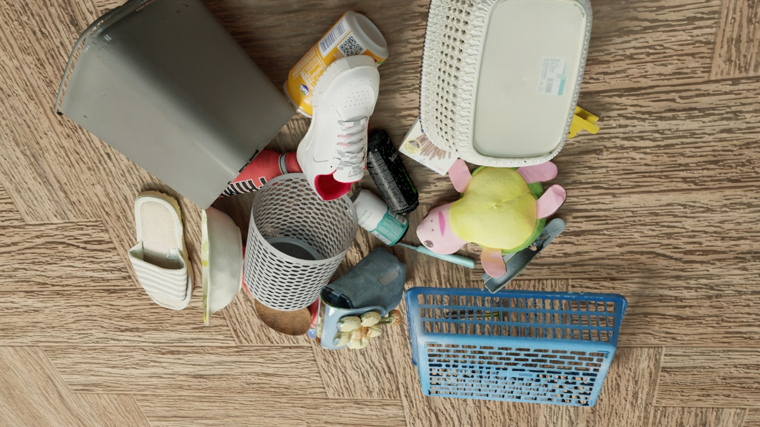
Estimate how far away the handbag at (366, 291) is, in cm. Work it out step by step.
Edges: (315, 334), (405, 266)
Real span across the view: about 18.5 cm
Apparent span = sqrt((405 - 315)^2 + (334 - 266)^2) = 113 px
Focal length: about 540 px
Distance from the camera = focal length * real span / apparent span = 540 * 18.5 / 113 = 88.4 cm
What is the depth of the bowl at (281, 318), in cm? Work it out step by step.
Edges: (255, 310), (311, 319)
Real span across the view: about 10.0 cm
Apparent span = sqrt((311 - 255)^2 + (319 - 310)^2) = 57 px
Distance from the camera = focal length * real span / apparent span = 540 * 10.0 / 57 = 94.7 cm
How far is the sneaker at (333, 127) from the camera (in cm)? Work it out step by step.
Edges: (349, 56), (323, 200)
Real span across the view: about 19.8 cm
Apparent span = sqrt((349 - 323)^2 + (200 - 56)^2) = 146 px
Distance from the camera = focal length * real span / apparent span = 540 * 19.8 / 146 = 73.2 cm
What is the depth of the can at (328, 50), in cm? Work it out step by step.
Edges: (376, 26), (294, 107)
Real span across the view: about 15.7 cm
Apparent span = sqrt((376 - 294)^2 + (107 - 26)^2) = 115 px
Distance from the camera = focal length * real span / apparent span = 540 * 15.7 / 115 = 73.7 cm
